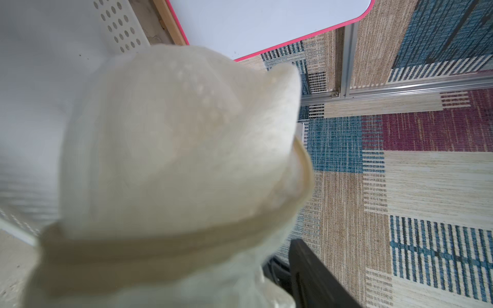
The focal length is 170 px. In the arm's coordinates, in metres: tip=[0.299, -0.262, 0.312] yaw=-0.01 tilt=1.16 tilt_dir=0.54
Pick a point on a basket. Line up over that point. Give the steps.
Basket: pixel (118, 23)
Going straight down, the gripper lands at: (43, 194)
Error right in the picture ≈ 0.046 m
Error up in the picture ≈ 0.217 m
Picture right, in the arm's axes = (cos(yaw), sin(yaw)) = (cos(-0.01), sin(-0.01)) = (1.000, -0.010)
Picture up, in the arm's axes = (-sin(yaw), cos(yaw)) = (0.010, 1.000)
Move = error right * picture right + error up * picture up = 0.046 * (1.000, -0.010) + 0.217 * (0.010, 1.000) = (0.048, 0.217) m
New position = tip + move = (0.299, -0.262) + (0.048, 0.217) = (0.347, -0.045) m
Length of the move = sqrt(0.048^2 + 0.217^2) = 0.222 m
Lined up before moving (within 0.02 m)? 0.222 >= 0.02, so no
